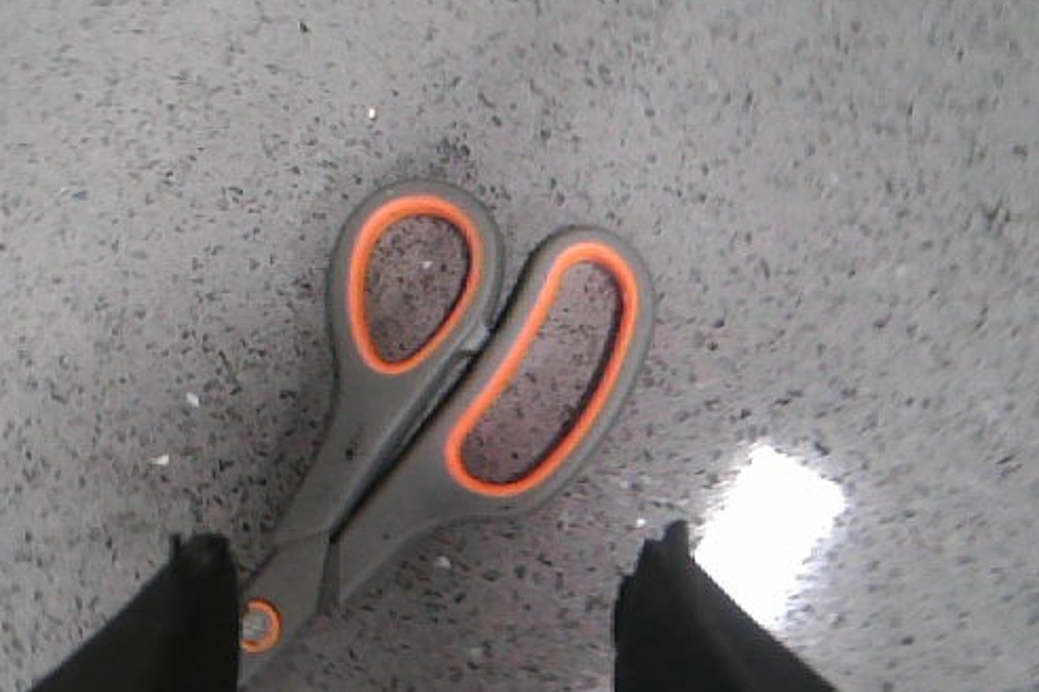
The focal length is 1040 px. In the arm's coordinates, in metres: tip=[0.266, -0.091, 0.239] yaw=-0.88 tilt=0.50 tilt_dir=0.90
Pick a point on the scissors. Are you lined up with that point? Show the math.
Scissors: at (387, 479)
Spot straight below the gripper: (477, 533)
Gap right in the picture ≈ -0.020 m
Gap up in the picture ≈ 0.012 m
Picture right, in the arm's axes = (cos(yaw), sin(yaw)) = (cos(-0.88), sin(-0.88)) = (0.637, -0.771)
Picture up, in the arm's axes = (-sin(yaw), cos(yaw)) = (0.771, 0.637)
Move = gap right × picture right + gap up × picture up = -0.020 × (0.637, -0.771) + 0.012 × (0.771, 0.637) = (-0.003, 0.023) m
Target = tip + move = (0.266, -0.091) + (-0.003, 0.023) = (0.263, -0.068) m
Distance to move = √((-0.003)² + 0.023²) = 0.023 m
Lined up (within 0.02 m)? 0.023 ≥ 0.02, so no
